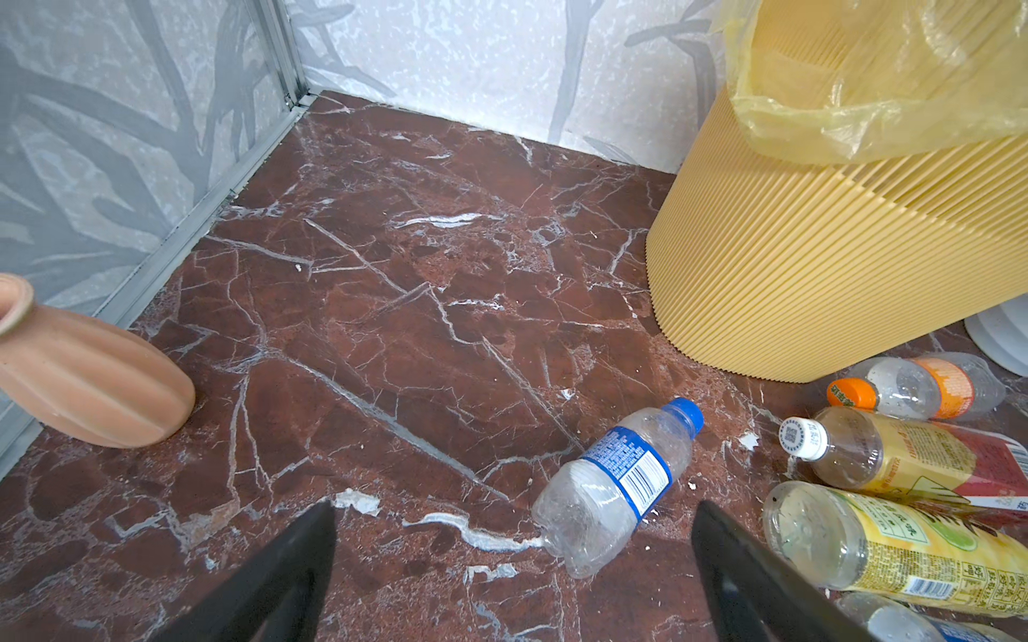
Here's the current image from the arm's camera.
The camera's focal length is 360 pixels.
Depth to the terracotta vase located at x=91, y=380, please. No need to be exact.
~8 inches
Which one is closer to the lens, the yellow cap located at x=854, y=393 or the blue-capped bottle located at x=594, y=502, in this image?
The blue-capped bottle
Please, the length of the blue-capped bottle located at x=594, y=502? No need to be exact.
~6 inches
